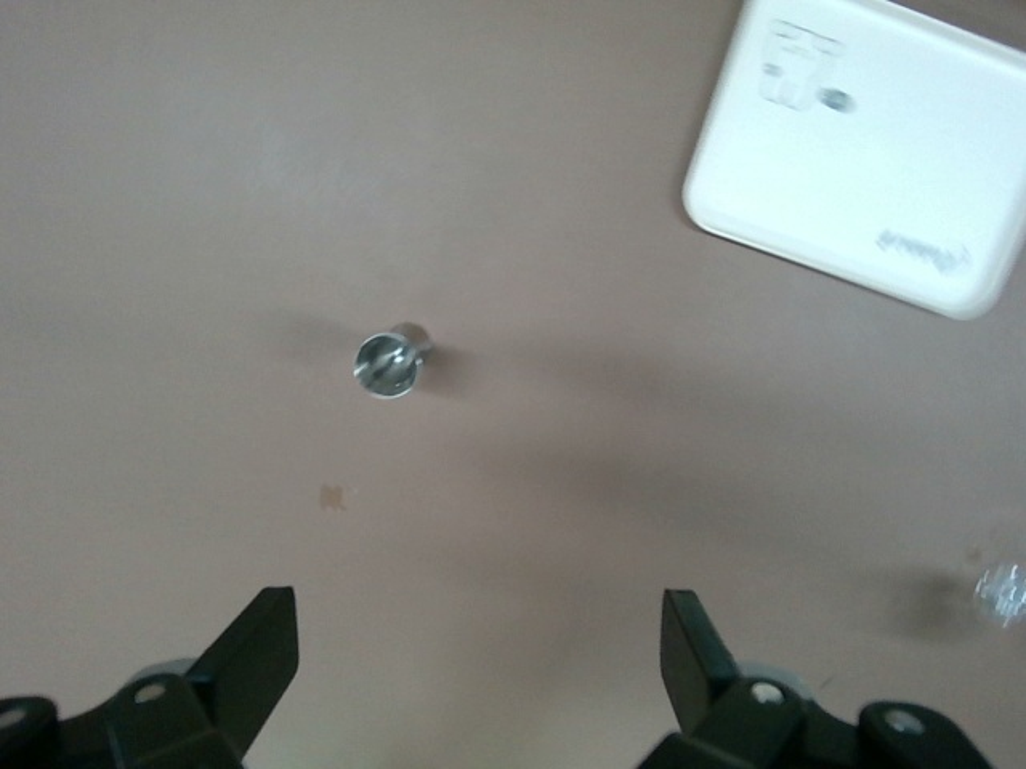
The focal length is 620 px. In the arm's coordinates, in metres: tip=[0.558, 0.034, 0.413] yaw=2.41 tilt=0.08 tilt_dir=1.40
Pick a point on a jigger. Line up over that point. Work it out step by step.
Jigger: at (388, 361)
Spot straight below the gripper: (487, 388)
Error right in the picture ~ -0.071 m
Error up in the picture ~ 0.039 m
Picture right, in the arm's axes = (cos(yaw), sin(yaw)) = (cos(2.41), sin(2.41)) = (-0.744, 0.668)
Picture up, in the arm's axes = (-sin(yaw), cos(yaw)) = (-0.668, -0.744)
Move = error right * picture right + error up * picture up = -0.071 * (-0.744, 0.668) + 0.039 * (-0.668, -0.744) = (0.027, -0.076) m
New position = tip + move = (0.558, 0.034) + (0.027, -0.076) = (0.585, -0.042) m
Distance to move = sqrt(0.027**2 + (-0.076)**2) = 0.081 m
Lined up before moving (within 0.02 m)? 0.081 >= 0.02, so no
